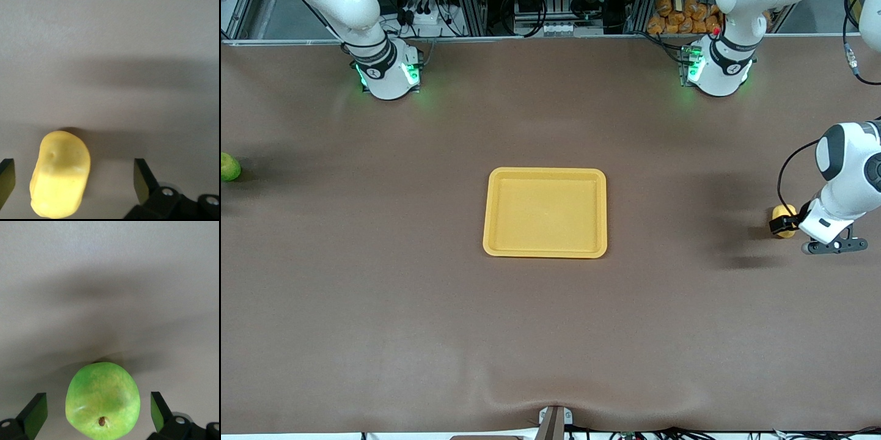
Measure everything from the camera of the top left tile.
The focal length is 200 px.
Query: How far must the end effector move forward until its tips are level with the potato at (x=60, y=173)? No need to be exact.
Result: 2 centimetres
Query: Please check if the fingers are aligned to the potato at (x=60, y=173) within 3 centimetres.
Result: Yes
